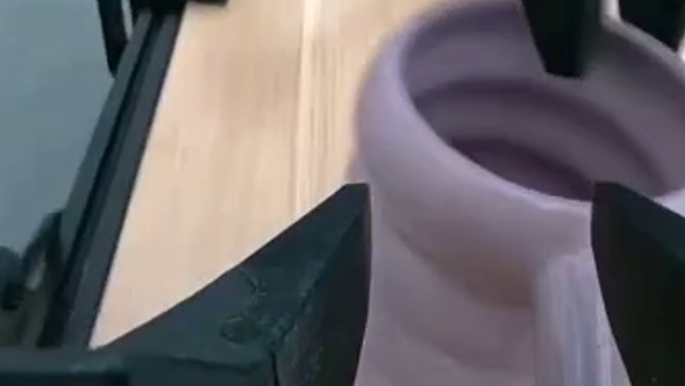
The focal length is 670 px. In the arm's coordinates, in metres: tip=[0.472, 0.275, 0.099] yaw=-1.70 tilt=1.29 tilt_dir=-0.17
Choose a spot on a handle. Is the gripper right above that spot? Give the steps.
Handle: at (580, 368)
Where the gripper would land: (474, 264)
Offset right in the picture: about 0.018 m
Offset up in the picture: about -0.016 m
Picture right, in the arm's axes = (cos(yaw), sin(yaw)) = (cos(-1.70), sin(-1.70)) = (-0.129, -0.992)
Picture up, in the arm's axes = (-sin(yaw), cos(yaw)) = (0.992, -0.129)
Move = offset right * picture right + offset up * picture up = 0.018 * (-0.129, -0.992) + (-0.016) * (0.992, -0.129) = (-0.018, -0.016) m
Goal = tip + move = (0.472, 0.275) + (-0.018, -0.016) = (0.454, 0.259) m
Distance to move = sqrt((-0.018)^2 + (-0.016)^2) = 0.024 m
Lined up (within 0.02 m)? 0.024 >= 0.02, so no
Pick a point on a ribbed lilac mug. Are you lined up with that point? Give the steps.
Ribbed lilac mug: at (494, 139)
Where the gripper would land: (474, 264)
Offset right in the picture: about 0.014 m
Offset up in the picture: about 0.065 m
Picture right, in the arm's axes = (cos(yaw), sin(yaw)) = (cos(-1.70), sin(-1.70)) = (-0.129, -0.992)
Picture up, in the arm's axes = (-sin(yaw), cos(yaw)) = (0.992, -0.129)
Move = offset right * picture right + offset up * picture up = 0.014 * (-0.129, -0.992) + 0.065 * (0.992, -0.129) = (0.063, -0.022) m
Goal = tip + move = (0.472, 0.275) + (0.063, -0.022) = (0.535, 0.253) m
Distance to move = sqrt(0.063^2 + (-0.022)^2) = 0.067 m
Lined up (within 0.02 m)? 0.067 >= 0.02, so no
